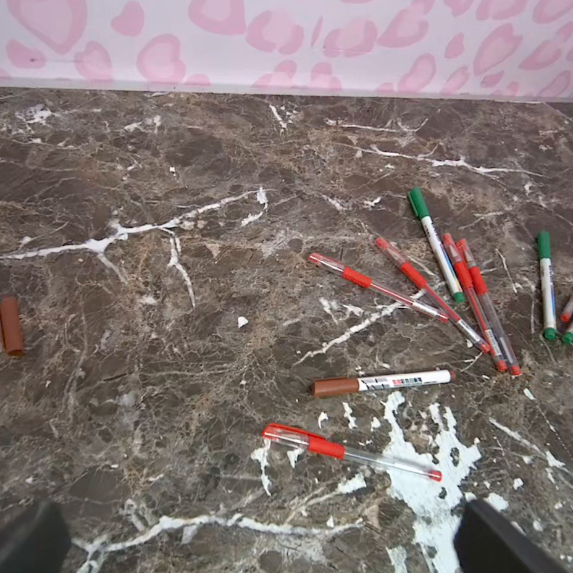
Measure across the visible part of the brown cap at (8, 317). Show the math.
True size: about 4.6 cm
Opposite edges: (6, 295), (14, 356)
Size in the image = sqrt((14 - 6)^2 + (356 - 295)^2) = 62 px
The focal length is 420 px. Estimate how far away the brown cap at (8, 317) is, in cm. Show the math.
Depth = focal length * true size / size in the image = 420 * 4.6 / 62 = 31.2 cm
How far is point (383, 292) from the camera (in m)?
0.41
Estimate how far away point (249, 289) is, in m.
0.39
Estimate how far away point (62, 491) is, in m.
0.28
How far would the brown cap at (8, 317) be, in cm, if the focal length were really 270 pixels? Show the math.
Depth = focal length * true size / size in the image = 270 * 4.6 / 62 = 20.0 cm
